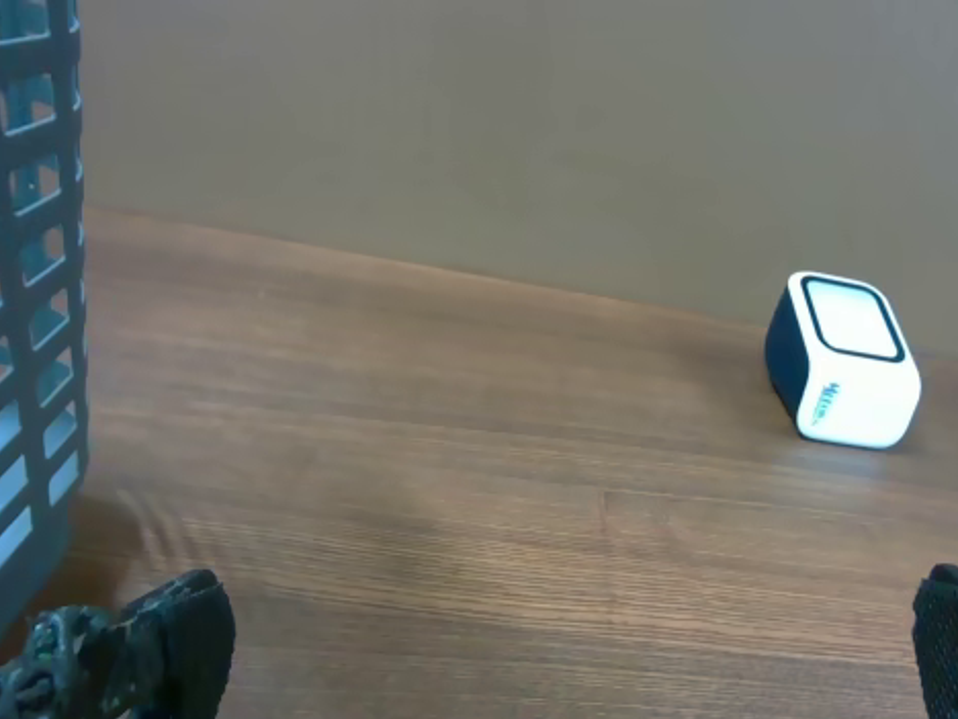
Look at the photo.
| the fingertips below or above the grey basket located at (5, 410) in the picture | below |
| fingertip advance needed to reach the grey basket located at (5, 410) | 105 mm |
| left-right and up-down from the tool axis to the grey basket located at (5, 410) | 176 mm left, then 28 mm down |
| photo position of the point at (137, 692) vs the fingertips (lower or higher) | lower |
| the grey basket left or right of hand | left |
